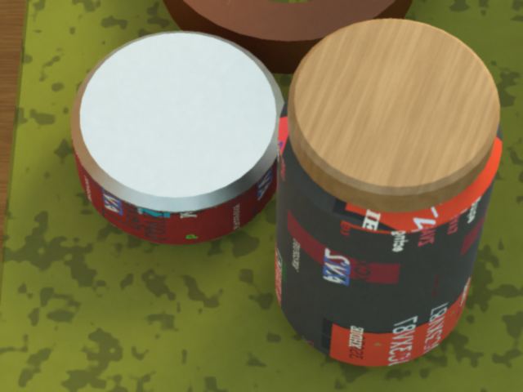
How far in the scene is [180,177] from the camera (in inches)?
25.21

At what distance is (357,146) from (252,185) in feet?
0.377

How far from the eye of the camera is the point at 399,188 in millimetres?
527

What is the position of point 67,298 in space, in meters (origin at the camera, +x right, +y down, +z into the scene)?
(-0.076, 0.040, 0.653)

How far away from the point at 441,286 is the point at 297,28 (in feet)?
0.495

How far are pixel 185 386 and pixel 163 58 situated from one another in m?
0.132

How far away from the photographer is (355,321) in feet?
1.974

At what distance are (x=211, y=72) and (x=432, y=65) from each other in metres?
0.138

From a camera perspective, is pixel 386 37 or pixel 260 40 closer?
pixel 386 37

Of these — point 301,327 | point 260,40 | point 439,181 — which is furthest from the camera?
point 260,40

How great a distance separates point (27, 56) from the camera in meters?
0.711

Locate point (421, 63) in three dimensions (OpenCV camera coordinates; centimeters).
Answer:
(5.3, -4.4, 55.1)

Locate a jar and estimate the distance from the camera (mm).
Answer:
(383, 189), 527 mm

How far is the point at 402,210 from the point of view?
0.536 meters

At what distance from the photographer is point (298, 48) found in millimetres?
691

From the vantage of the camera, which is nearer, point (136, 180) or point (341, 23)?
point (136, 180)

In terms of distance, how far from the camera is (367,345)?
0.617 m

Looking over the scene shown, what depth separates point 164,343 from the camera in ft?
2.112
